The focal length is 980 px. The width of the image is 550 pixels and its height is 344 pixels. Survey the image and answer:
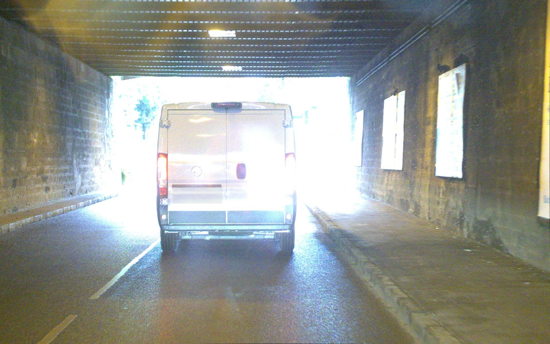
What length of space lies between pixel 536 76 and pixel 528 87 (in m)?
0.42

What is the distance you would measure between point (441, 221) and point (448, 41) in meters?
3.31

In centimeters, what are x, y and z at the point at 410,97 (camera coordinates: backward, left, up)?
(-2252, -315, 163)

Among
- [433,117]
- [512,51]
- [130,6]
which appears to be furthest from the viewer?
[130,6]

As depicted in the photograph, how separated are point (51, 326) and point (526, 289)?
14.8 ft

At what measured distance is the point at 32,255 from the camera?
14096 mm

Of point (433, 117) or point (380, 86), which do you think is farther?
point (380, 86)

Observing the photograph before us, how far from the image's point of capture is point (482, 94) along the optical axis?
584 inches

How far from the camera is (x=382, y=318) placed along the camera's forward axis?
8.92m

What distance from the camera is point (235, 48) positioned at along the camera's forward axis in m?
28.3

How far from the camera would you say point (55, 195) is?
24.8 m

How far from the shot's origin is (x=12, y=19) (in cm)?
2117

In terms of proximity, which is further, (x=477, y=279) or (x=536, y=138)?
(x=536, y=138)

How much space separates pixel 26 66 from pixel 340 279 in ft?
42.6

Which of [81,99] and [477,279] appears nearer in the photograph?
[477,279]

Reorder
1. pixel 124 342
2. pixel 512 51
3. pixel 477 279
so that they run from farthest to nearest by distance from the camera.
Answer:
pixel 512 51, pixel 477 279, pixel 124 342

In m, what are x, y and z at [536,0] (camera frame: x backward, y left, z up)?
(-12.01, -3.23, 2.04)

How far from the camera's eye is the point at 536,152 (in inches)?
463

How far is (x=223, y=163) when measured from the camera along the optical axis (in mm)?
13617

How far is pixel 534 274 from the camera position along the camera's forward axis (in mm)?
10641

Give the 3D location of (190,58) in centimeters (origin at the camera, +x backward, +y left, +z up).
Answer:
(-3119, 263, 346)

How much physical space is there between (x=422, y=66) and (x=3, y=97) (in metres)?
8.82

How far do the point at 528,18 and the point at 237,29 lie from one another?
1215 cm
